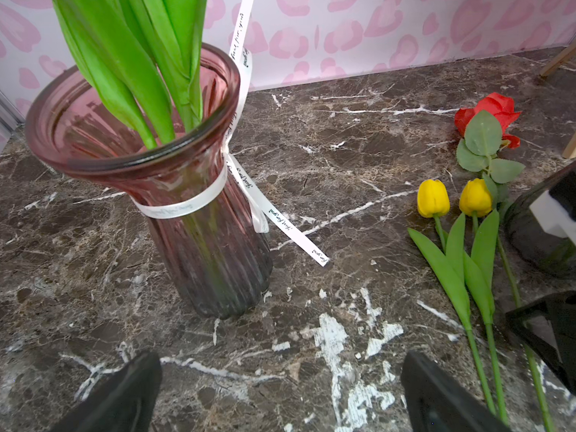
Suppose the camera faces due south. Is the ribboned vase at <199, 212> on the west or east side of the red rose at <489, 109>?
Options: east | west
east

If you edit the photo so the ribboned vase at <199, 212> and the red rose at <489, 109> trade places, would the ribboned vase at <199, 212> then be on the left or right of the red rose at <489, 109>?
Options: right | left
right

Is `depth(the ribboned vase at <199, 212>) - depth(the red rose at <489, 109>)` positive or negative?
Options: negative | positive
negative

